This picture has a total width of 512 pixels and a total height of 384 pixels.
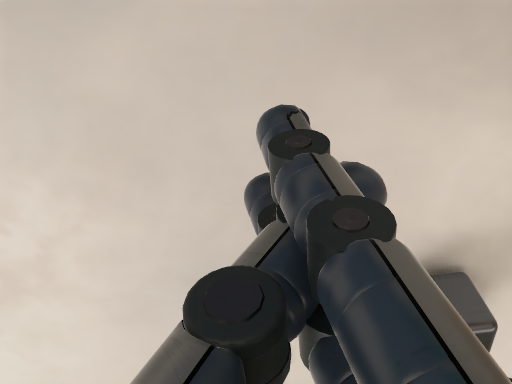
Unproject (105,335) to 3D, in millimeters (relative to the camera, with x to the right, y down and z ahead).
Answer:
(-109, 104, 332)

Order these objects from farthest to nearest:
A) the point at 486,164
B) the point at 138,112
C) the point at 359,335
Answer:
the point at 486,164, the point at 138,112, the point at 359,335

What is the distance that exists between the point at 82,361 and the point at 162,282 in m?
0.106

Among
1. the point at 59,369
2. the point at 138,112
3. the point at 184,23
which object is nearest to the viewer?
the point at 184,23

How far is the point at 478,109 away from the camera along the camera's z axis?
247 mm

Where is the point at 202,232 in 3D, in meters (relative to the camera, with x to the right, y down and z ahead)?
(-0.033, 0.025, 0.283)

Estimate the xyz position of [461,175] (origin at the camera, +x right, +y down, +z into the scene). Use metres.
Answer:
(0.122, -0.010, 0.272)

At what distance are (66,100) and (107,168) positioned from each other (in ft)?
0.139

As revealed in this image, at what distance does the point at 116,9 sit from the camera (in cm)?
20.5

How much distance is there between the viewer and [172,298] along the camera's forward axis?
31.5cm

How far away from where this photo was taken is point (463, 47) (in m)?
0.227

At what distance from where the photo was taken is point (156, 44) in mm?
215

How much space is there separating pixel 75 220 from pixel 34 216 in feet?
0.075

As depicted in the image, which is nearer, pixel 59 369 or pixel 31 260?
pixel 31 260

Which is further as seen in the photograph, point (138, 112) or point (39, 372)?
point (39, 372)

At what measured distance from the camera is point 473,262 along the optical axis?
316 mm

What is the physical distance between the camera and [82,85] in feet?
0.736

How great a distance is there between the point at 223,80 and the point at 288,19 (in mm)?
43

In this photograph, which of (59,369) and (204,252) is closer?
(204,252)

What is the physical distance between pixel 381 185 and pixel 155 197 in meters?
0.183

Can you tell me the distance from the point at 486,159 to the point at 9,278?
30.3cm

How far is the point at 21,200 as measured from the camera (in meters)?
0.260

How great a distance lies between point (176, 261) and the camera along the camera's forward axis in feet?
0.970
